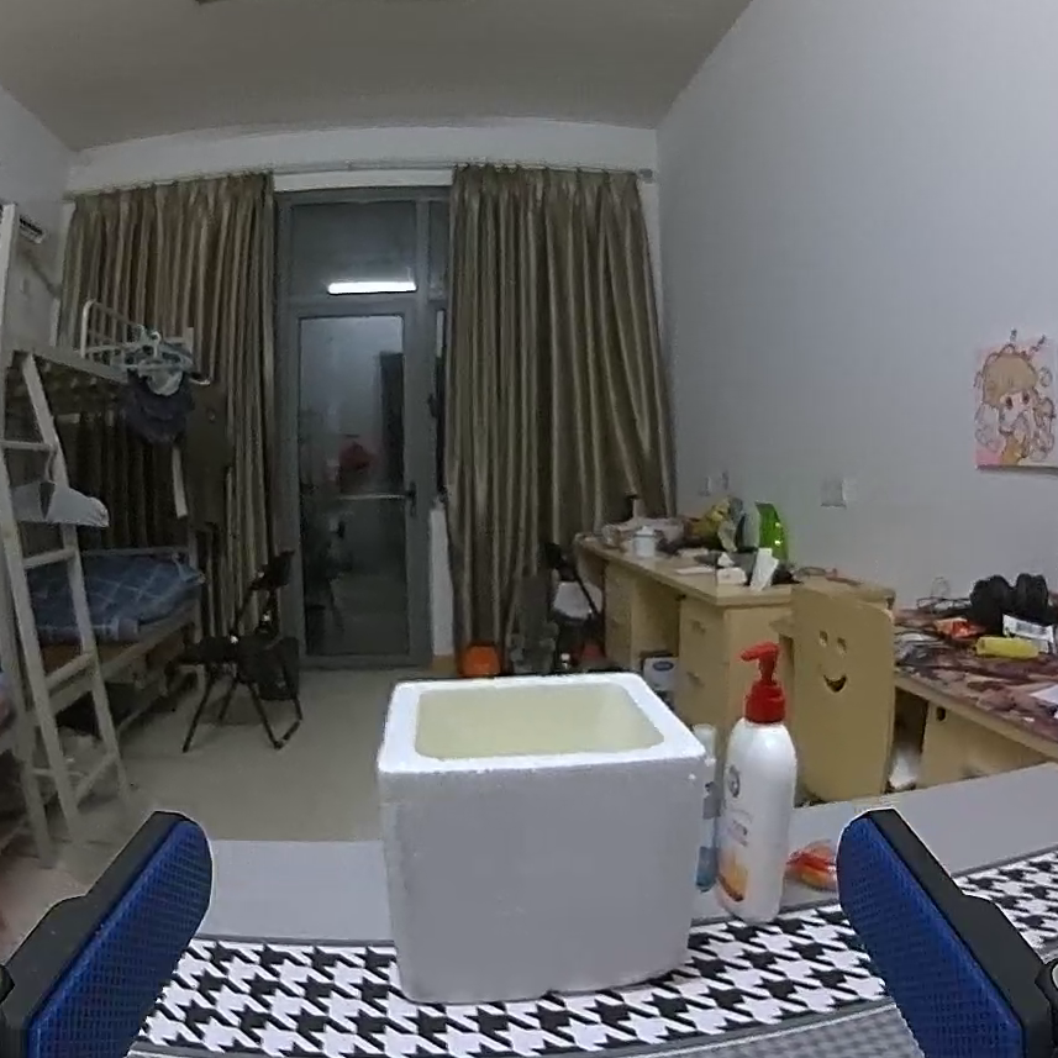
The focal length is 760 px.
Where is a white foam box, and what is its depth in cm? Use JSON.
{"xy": [540, 806], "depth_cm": 39.0}
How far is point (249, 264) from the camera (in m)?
3.558
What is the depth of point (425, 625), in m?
4.125
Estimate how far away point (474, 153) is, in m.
3.660
